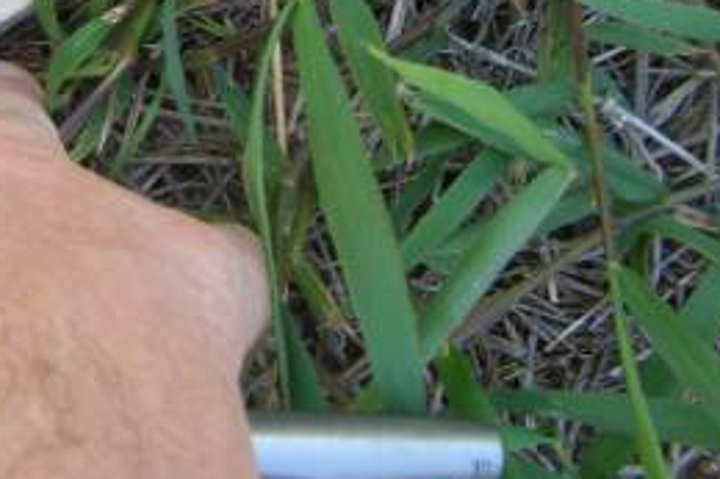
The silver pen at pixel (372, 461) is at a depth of 52.0cm.
